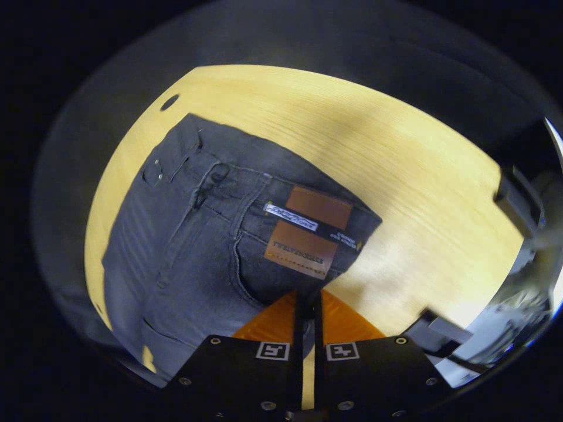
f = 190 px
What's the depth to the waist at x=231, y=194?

~16.7 centimeters

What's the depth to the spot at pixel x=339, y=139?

~15.6 centimeters

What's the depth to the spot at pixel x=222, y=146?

~19.1 centimeters

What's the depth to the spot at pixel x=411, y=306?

~10.7 centimeters

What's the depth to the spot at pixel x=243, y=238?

~15.0 centimeters

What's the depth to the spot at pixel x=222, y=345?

~6.3 centimeters

